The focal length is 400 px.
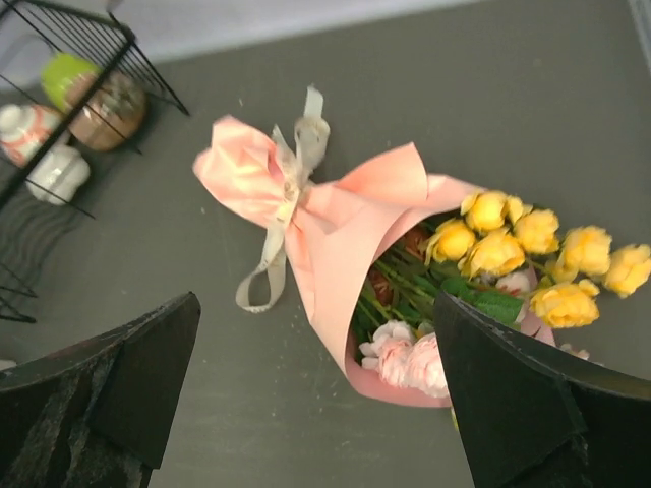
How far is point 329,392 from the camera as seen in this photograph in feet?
1.47

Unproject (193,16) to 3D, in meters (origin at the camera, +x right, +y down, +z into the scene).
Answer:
(-0.218, -0.383, 0.654)

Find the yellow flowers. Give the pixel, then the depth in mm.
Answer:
(529, 249), 362 mm

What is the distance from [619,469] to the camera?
0.06 meters

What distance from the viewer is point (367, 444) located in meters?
0.42

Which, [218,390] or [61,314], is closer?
[218,390]

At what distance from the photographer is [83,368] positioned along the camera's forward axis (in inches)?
3.07

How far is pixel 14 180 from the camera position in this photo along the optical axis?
45.7 cm

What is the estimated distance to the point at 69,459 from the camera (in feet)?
0.24

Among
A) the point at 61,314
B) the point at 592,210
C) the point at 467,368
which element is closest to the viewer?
the point at 467,368

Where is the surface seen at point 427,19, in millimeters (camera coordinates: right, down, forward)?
(152, -337, 585)

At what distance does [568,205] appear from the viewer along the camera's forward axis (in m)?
0.45

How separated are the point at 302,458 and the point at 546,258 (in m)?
0.33

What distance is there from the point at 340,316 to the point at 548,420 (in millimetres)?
296

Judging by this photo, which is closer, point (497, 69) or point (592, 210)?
point (592, 210)

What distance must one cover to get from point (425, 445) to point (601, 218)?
1.027ft

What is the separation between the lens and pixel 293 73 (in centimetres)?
61.5

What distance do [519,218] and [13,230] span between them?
75.5cm
